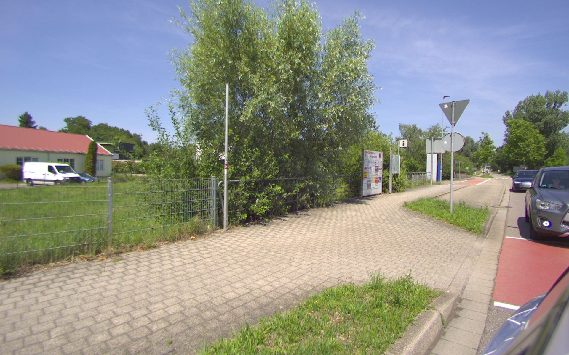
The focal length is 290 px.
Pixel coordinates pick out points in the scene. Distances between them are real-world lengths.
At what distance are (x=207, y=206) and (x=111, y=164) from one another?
56998 millimetres

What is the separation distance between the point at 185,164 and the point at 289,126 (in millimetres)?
2939

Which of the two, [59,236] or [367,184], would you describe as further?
[367,184]

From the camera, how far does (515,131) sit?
7772cm

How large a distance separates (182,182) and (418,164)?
49.5m

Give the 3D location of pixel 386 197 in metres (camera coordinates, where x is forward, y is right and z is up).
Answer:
(13.31, 4.76, -1.02)

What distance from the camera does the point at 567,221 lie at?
570 centimetres

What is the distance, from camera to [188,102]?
23.8ft

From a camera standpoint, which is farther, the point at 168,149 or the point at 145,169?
the point at 145,169

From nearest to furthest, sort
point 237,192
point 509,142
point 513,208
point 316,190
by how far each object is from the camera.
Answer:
point 237,192, point 316,190, point 513,208, point 509,142

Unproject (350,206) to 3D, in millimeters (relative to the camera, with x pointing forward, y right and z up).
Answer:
(10177, 2401, -1076)

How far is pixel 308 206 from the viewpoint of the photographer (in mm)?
9144

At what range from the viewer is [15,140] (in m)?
36.7

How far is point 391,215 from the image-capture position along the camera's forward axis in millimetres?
8816

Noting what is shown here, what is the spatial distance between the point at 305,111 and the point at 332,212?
309cm

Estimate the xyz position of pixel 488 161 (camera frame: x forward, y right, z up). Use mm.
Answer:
(74763, 52755, 3191)

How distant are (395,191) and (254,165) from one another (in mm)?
10770

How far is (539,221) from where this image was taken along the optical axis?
20.1 feet

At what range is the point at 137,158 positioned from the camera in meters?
7.22

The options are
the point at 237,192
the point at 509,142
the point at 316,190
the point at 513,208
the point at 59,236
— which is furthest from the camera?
the point at 509,142

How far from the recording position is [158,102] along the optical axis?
749cm

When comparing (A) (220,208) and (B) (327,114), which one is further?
(B) (327,114)

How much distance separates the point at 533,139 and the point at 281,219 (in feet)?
308
